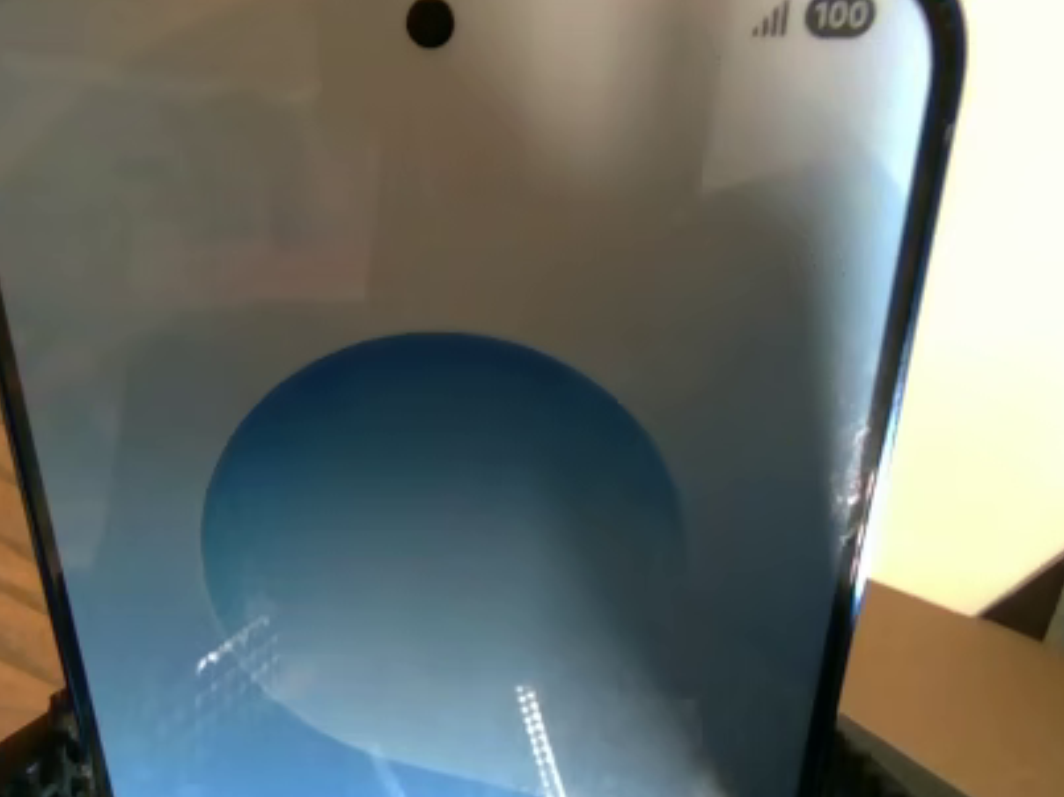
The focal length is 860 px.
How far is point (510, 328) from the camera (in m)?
0.07
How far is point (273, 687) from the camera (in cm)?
8.5
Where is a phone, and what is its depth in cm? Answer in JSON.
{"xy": [444, 249], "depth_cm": 6.8}
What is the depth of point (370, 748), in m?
0.09
